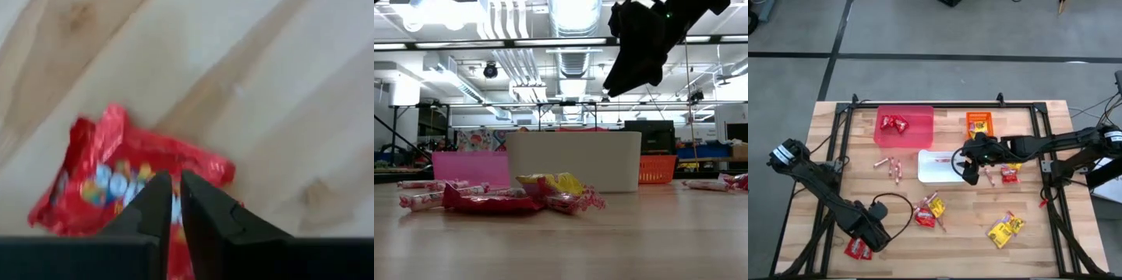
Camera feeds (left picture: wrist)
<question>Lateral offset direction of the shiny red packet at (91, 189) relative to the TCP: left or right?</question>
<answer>Left</answer>
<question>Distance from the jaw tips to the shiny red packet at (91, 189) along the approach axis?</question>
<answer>2.4 cm</answer>
